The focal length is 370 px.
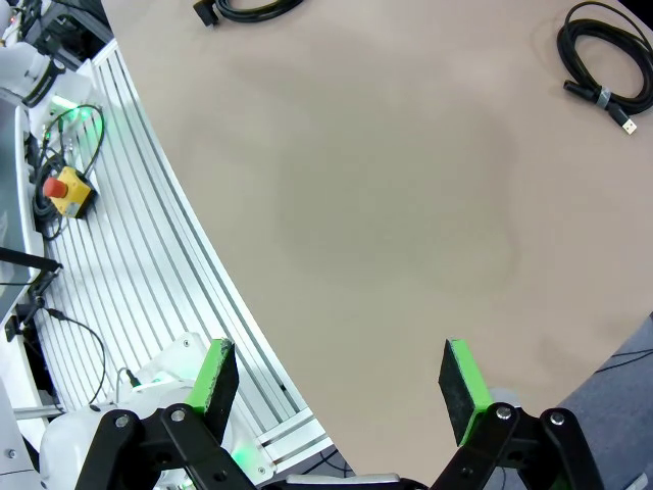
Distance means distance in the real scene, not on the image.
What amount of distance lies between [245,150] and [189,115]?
10.8 centimetres

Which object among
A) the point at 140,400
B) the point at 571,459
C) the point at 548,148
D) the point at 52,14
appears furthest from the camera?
the point at 52,14

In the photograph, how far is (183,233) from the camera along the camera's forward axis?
22.15 inches

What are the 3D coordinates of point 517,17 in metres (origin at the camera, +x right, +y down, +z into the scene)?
(0.217, -0.269, 0.320)

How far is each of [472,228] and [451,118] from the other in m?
0.109

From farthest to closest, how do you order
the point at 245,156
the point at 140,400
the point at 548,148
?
the point at 140,400
the point at 245,156
the point at 548,148

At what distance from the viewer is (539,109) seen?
0.986 feet

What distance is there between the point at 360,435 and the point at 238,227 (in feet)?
0.760

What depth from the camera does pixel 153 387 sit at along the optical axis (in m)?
0.451

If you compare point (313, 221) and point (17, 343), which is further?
point (17, 343)

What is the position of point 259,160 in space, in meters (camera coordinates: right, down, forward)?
(-0.071, -0.096, 0.371)

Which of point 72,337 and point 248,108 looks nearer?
point 248,108

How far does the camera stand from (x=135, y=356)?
0.550 meters

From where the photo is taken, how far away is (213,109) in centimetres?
40.4

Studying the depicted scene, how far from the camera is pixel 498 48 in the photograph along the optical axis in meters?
0.321

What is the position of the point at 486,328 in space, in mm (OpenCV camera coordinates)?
(132, 63, 286)

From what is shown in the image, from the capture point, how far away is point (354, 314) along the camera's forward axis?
1.045 feet

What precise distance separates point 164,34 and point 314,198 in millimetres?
399

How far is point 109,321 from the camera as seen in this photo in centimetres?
57.9

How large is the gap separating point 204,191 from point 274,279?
132 millimetres

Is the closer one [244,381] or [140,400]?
[140,400]

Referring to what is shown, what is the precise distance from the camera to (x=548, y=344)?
26.8 centimetres

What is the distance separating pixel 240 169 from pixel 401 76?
0.195 metres
